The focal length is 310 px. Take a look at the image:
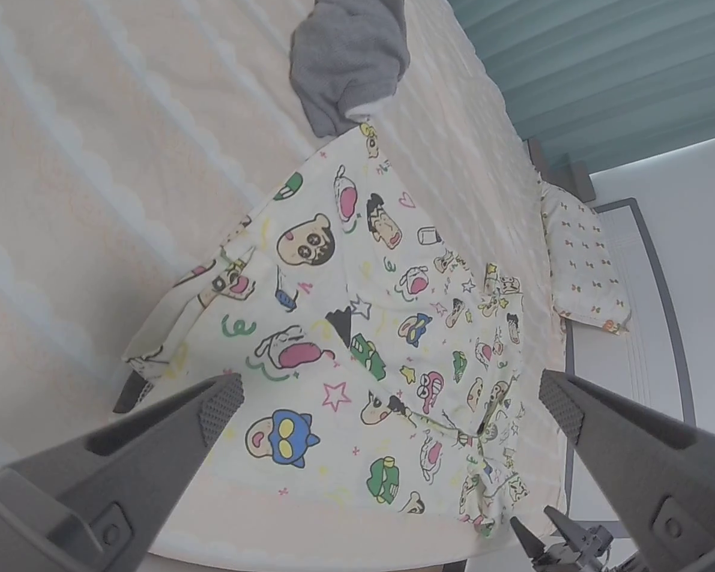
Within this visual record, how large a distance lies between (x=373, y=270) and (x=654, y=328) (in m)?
1.26

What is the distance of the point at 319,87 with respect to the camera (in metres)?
0.26

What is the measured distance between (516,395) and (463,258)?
27.0cm

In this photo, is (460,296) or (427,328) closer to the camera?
(427,328)

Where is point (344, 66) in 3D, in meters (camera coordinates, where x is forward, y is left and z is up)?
(0.249, 0.017, 0.206)

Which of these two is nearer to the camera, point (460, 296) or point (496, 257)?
point (460, 296)

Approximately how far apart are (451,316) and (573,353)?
40.39 inches

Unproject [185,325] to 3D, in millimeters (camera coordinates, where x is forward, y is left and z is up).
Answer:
(167, 96, -25)

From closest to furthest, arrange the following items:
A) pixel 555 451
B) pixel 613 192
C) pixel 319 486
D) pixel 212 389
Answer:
pixel 212 389, pixel 319 486, pixel 555 451, pixel 613 192

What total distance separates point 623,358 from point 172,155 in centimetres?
139.1

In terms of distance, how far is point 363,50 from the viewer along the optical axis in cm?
25.0

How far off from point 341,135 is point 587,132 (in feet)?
5.74

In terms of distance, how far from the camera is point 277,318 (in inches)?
7.97

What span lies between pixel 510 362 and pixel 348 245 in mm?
408

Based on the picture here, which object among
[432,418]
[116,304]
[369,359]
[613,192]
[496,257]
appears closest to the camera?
[116,304]

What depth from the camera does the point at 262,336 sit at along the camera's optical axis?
0.649 ft

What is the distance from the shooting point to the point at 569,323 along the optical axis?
3.767 feet

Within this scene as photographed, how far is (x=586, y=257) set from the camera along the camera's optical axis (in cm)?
105.0

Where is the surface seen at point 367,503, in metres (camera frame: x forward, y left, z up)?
(0.253, -0.005, -0.193)

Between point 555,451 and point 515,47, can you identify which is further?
point 515,47

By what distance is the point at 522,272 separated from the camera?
2.391ft

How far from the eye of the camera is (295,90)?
0.27 m

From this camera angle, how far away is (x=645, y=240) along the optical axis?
107.4 centimetres
